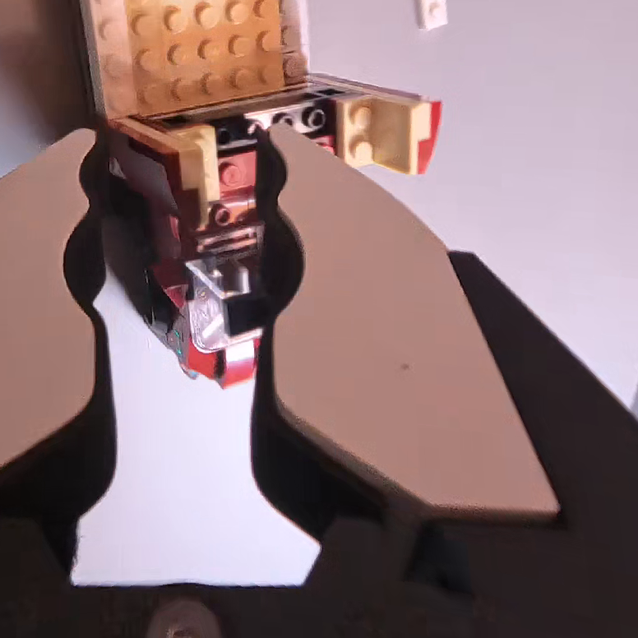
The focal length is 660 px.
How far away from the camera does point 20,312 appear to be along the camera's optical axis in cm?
7.9

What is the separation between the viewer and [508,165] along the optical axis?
0.251m

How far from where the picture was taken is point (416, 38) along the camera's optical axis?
0.205 metres

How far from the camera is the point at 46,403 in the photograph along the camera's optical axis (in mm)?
71

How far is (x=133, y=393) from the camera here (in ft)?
0.670

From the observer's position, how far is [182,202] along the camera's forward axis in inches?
4.97

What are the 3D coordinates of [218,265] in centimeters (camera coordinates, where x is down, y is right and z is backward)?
(-1.3, -2.3, -14.4)

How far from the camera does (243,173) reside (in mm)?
143

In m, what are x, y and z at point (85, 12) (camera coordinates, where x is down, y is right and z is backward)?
(-0.070, -0.053, -0.133)

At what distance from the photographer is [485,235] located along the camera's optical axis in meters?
0.260

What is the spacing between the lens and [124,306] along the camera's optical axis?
18.9 centimetres

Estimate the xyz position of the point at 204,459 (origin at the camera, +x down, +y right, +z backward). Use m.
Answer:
(0.044, -0.041, -0.231)
